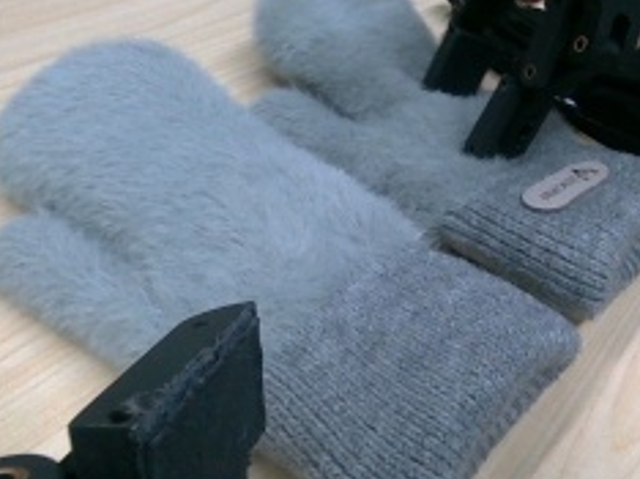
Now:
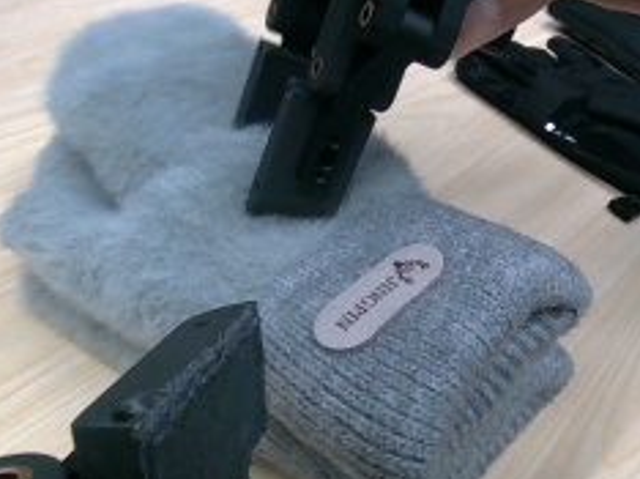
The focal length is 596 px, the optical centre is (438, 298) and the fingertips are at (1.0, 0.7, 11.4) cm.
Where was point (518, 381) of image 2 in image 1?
[523, 358]
